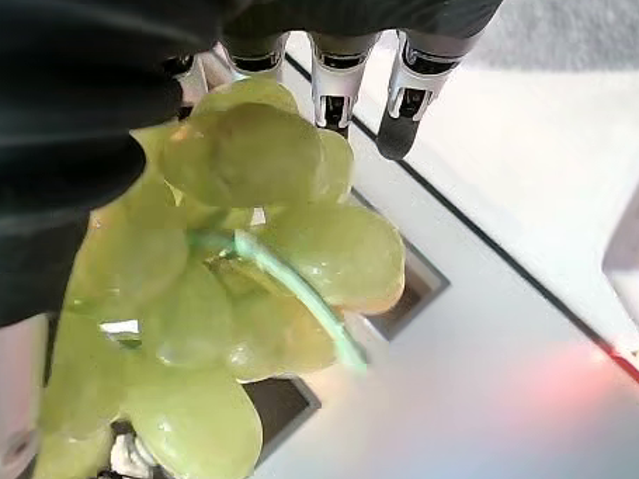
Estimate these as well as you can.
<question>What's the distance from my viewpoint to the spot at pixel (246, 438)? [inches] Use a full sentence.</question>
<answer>Relative to the camera, the spot at pixel (246, 438) sits at a depth of 4 inches.</answer>
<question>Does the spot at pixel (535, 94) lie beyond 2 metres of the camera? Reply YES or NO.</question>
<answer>NO</answer>
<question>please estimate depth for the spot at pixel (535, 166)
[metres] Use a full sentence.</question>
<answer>The distance between the lens and the spot at pixel (535, 166) is 1.18 metres.</answer>
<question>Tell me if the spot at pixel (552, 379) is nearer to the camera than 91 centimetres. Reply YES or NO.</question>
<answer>NO</answer>
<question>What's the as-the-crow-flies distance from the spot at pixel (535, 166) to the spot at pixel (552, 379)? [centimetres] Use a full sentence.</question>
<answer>A straight line from the spot at pixel (535, 166) to the spot at pixel (552, 379) would be 65 centimetres long.</answer>
